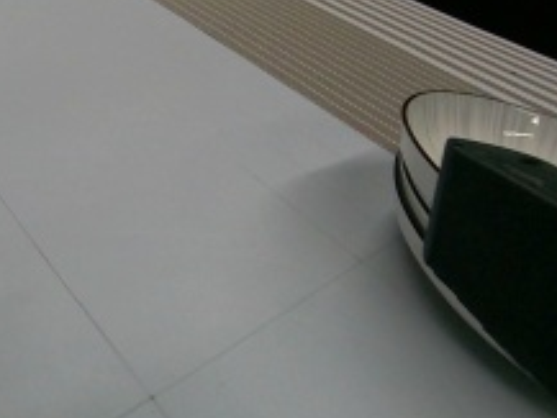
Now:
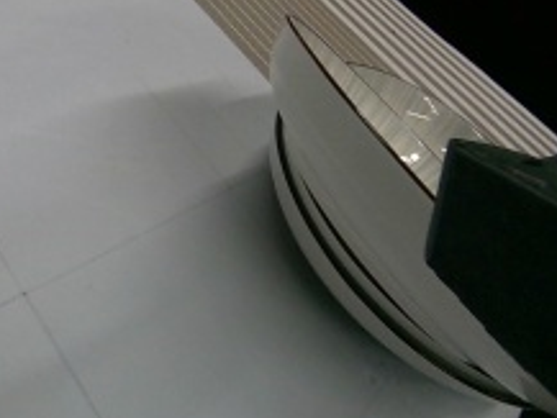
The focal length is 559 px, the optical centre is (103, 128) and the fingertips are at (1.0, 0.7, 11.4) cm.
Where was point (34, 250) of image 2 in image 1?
[157, 349]
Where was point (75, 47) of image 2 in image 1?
[172, 148]
